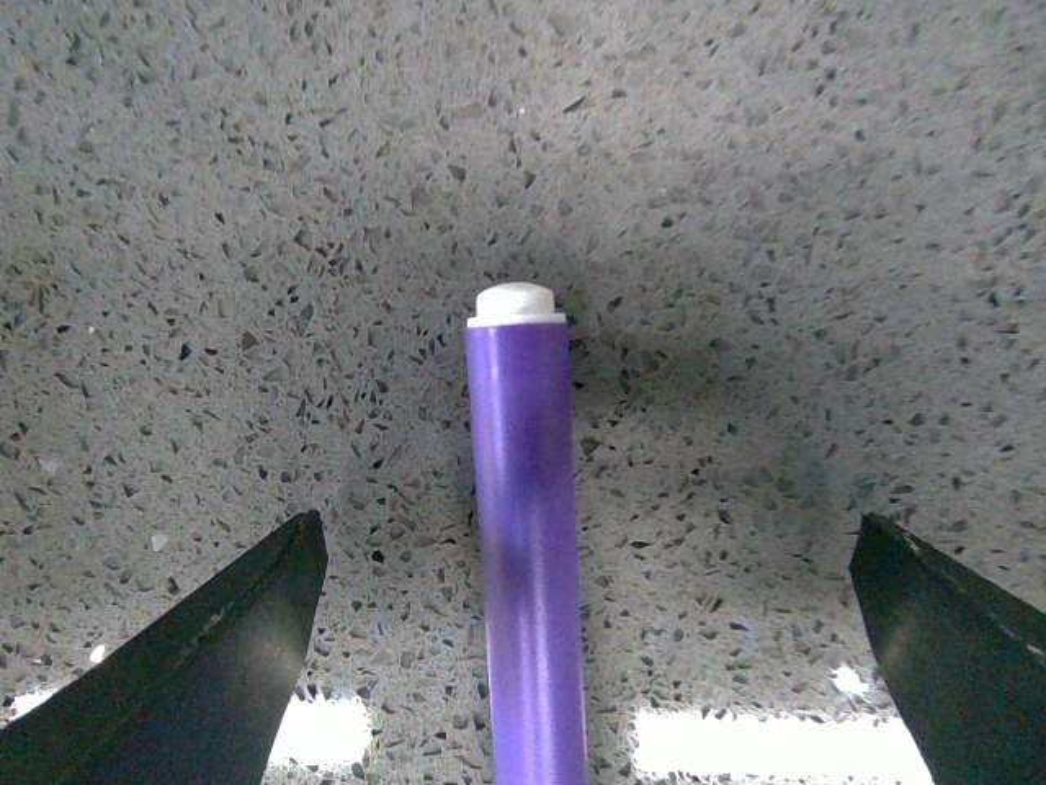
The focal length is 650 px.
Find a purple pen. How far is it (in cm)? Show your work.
Position in the image: (517, 339)
Edge pixels: (481, 536), (576, 532)
Size in pixels = √((576 - 481)² + (536 - 532)²) = 95 px
Real size ≈ 1.5 cm
Distance from the camera = focal length × real size / size in pixels = 650 × 1.5 / 95 = 10.3 cm
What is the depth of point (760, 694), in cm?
11.1
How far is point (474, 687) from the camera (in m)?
0.112
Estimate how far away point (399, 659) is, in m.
0.112
